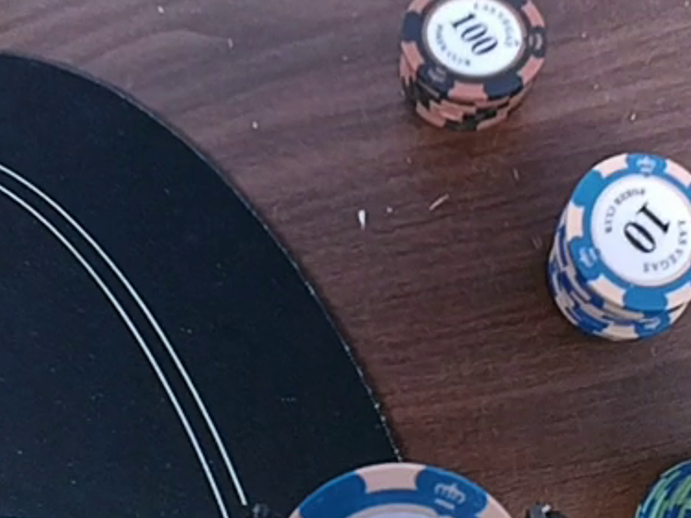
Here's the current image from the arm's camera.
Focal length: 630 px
camera-to-spot at pixel x=11, y=266 distance:
19.9 cm.
the spot at pixel x=481, y=21 camera depth:
15.8 cm.
the spot at pixel x=194, y=72 camera distance:
21.3 cm.
the spot at pixel x=468, y=58 observed depth:
15.5 cm.
3D dist the spot at pixel x=481, y=21 to the spot at pixel x=11, y=266:
17.3 cm.
the spot at pixel x=686, y=43 depth estimate:
19.2 cm.
estimated depth of the spot at pixel x=247, y=120:
20.5 cm.
